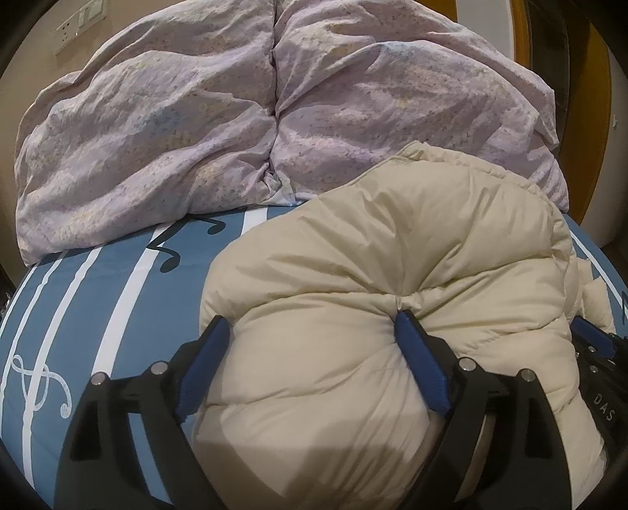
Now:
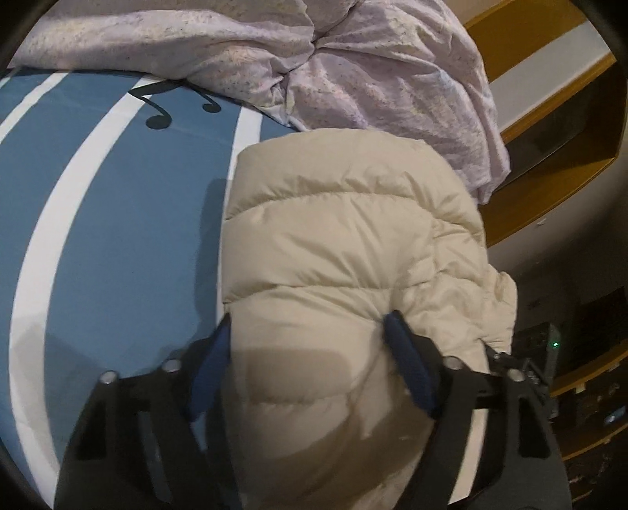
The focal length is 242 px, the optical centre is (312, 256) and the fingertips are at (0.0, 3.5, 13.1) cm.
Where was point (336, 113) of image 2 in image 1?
[331, 163]
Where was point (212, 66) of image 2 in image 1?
[196, 194]
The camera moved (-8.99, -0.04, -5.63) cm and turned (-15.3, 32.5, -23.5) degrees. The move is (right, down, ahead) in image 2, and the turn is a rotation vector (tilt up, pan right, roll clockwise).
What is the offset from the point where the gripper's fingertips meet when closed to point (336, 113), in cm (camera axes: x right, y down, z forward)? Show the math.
Match in image 1: (331, 163)
Lens distortion: large, but it has little effect on this depth
With the camera's turn undone = (331, 163) rotated by (15.3, -32.5, 23.5) degrees = (242, 55)
Disparity in x = 242 − 336 = -94 px
Pixels from centre = 242 − 312 = -70 px
Depth = (focal length × move right − pixels from centre × move ahead) / disparity = (242 × (-8.99) − (-70) × (-5.63)) / (-94) = (-2175.58 − 394.1) / (-94) = -2569.68 / (-94) = 27.3 cm
Right of the camera ≈ 3.1 cm
Down from the camera ≈ -18.6 cm
From the fingertips = (right, down, depth) − fingertips = (3.1, -18.6, 27.3) − (0.0, 3.5, 13.1) = (3.1, -22.1, 14.2) cm
Between the fingers? no
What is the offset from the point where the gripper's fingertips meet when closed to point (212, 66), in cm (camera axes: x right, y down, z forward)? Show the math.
Match in image 1: (196, 194)
Lens distortion: large, but it has little effect on this depth
With the camera's turn undone = (196, 194) rotated by (15.3, -32.5, 23.5) degrees = (-30, -90)
Disparity in x = -30 − 212 = -242 px
Pixels from centre = -30 − 312 = -342 px
Depth = (focal length × move right − pixels from centre × move ahead) / disparity = (242 × (-8.99) − (-342) × (-5.63)) / (-242) = (-2175.58 − 1925.46) / (-242) = -4101.04 / (-242) = 16.9 cm
Right of the camera ≈ -10.0 cm
Down from the camera ≈ -19.0 cm
From the fingertips = (right, down, depth) − fingertips = (-10.0, -19.0, 16.9) − (0.0, 3.5, 13.1) = (-10.0, -22.5, 3.8) cm
Between the fingers? no
